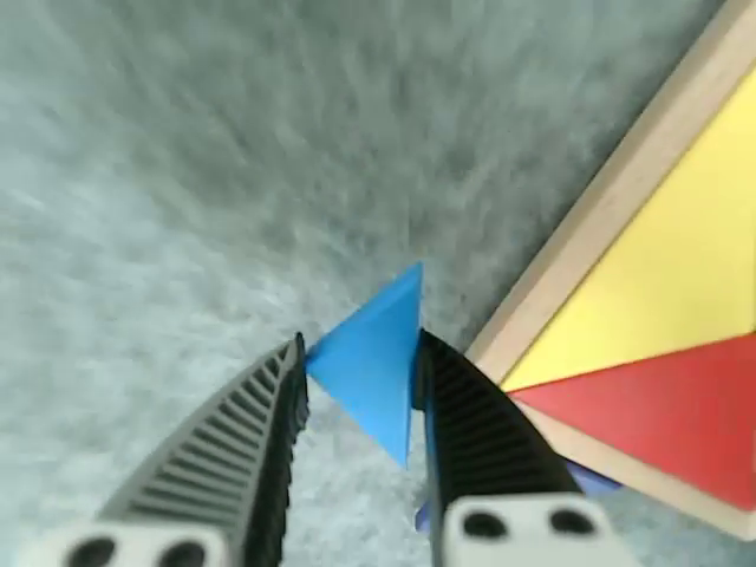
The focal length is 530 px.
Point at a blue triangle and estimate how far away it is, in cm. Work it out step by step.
Location: (376, 360)
Endpoints: (307, 357), (414, 365)
Size in the image = sqrt((414 - 307)^2 + (365 - 357)^2) = 107 px
Physical size: about 2.6 cm
Depth = focal length * physical size / size in the image = 530 * 2.6 / 107 = 12.9 cm
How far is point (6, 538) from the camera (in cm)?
20.0
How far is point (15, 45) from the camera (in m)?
0.122
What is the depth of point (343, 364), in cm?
12.6
